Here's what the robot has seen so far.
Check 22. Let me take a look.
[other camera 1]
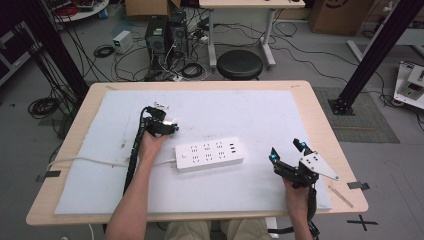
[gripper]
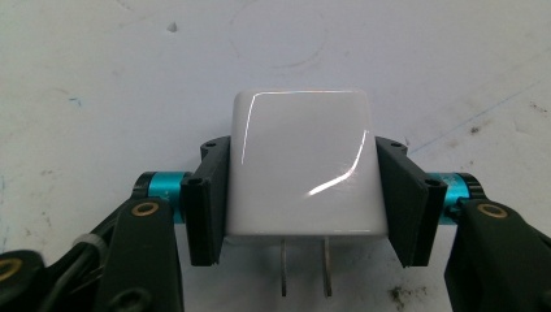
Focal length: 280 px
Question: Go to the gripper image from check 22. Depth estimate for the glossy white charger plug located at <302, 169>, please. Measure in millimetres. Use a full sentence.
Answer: The image puts the glossy white charger plug located at <302, 169> at a depth of 82 millimetres.

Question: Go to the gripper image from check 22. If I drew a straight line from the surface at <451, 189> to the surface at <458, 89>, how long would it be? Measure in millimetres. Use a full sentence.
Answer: The segment joining the surface at <451, 189> and the surface at <458, 89> has a length of 75 millimetres.

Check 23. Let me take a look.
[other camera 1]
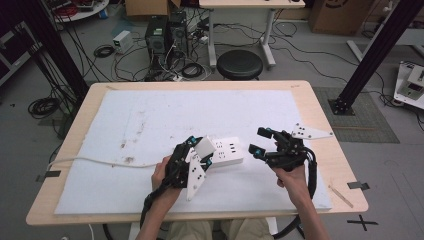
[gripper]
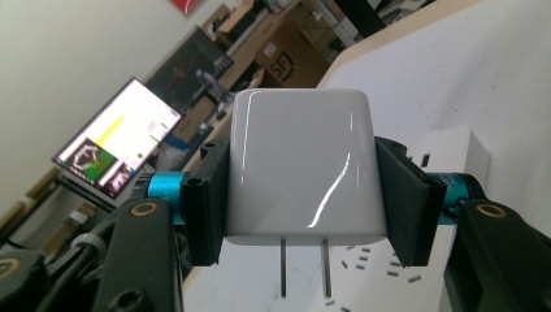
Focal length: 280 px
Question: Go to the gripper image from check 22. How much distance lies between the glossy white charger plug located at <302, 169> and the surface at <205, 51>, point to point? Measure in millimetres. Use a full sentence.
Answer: Taking depth into account, the glossy white charger plug located at <302, 169> and the surface at <205, 51> are 89 millimetres apart.

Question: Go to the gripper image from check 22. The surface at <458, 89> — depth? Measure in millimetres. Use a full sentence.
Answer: Seen from the camera, the surface at <458, 89> lies at a depth of 125 millimetres.

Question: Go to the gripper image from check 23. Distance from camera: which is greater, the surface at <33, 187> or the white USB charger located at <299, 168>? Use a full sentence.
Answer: Of the surface at <33, 187> and the white USB charger located at <299, 168>, the one with the larger depth is the surface at <33, 187>.

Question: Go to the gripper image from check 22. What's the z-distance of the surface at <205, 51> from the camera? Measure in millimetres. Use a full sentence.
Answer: Seen from the camera, the surface at <205, 51> lies at a depth of 138 millimetres.

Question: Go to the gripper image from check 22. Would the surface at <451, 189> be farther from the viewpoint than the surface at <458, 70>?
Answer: no

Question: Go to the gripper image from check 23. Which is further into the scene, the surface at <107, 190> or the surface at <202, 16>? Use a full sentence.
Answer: Of the surface at <107, 190> and the surface at <202, 16>, the one sitting further away is the surface at <202, 16>.

